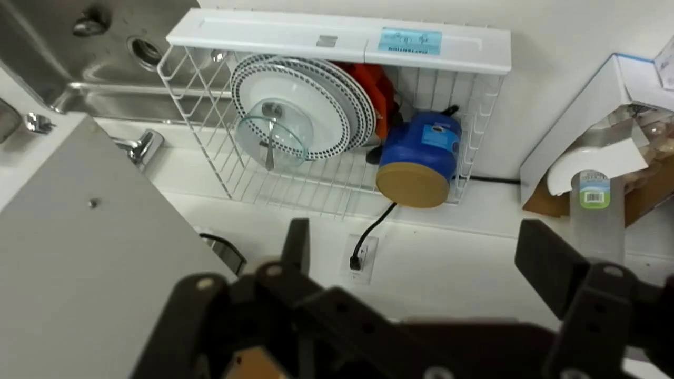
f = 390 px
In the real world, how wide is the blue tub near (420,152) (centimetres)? approximately 15.1 centimetres
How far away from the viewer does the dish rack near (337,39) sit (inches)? approximately 24.7 inches
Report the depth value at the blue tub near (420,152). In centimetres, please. approximately 75.4 centimetres
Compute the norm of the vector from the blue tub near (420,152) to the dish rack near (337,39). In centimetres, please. approximately 26.7 centimetres
